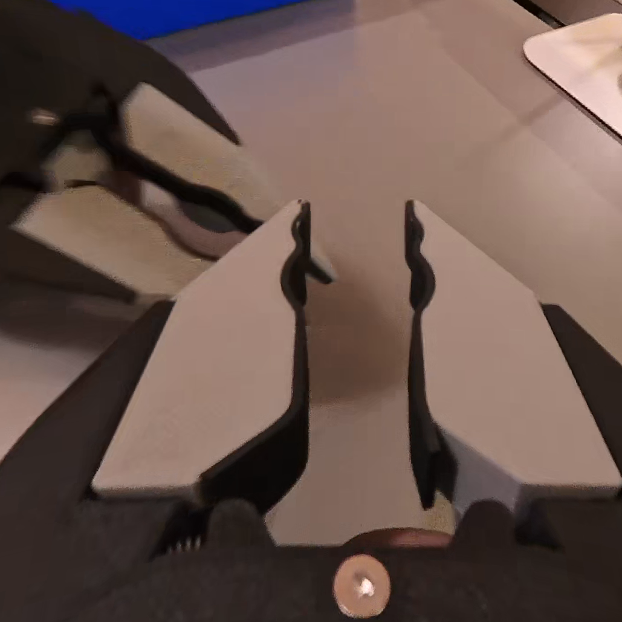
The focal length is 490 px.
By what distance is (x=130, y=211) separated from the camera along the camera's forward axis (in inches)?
6.56

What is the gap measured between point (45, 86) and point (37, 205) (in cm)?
4.0

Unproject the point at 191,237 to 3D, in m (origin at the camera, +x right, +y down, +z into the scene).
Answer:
(-0.067, -0.044, 0.281)

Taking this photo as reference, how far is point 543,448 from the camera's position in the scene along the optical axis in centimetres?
6.8

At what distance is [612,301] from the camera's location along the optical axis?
275mm

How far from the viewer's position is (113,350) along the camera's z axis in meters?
0.088

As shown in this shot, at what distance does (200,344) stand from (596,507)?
0.209 feet

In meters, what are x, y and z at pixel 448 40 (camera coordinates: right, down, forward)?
(0.120, -0.239, 0.391)

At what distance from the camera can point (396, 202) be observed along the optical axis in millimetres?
301

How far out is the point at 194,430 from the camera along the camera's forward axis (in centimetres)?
7.4

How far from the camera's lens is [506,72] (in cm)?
37.5

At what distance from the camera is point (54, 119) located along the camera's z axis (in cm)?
15.8

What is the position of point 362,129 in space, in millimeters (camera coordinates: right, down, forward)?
(37, -132, 331)

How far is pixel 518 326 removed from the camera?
8.6 cm
